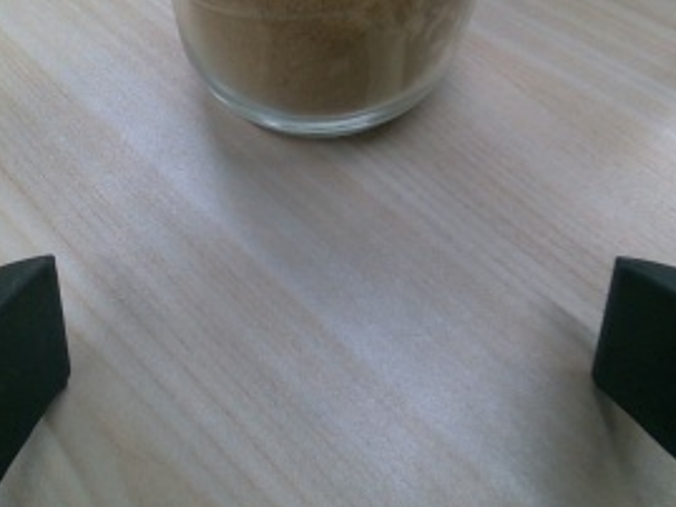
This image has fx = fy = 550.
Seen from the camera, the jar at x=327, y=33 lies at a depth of 6.5 cm.
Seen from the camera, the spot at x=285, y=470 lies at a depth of 6.8 cm.
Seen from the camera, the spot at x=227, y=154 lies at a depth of 8.8 cm.
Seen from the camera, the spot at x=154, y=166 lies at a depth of 8.6 cm.
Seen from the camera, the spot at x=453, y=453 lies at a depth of 7.2 cm.
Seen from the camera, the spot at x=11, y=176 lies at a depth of 8.2 cm.
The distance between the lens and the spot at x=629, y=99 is 10.2 cm.
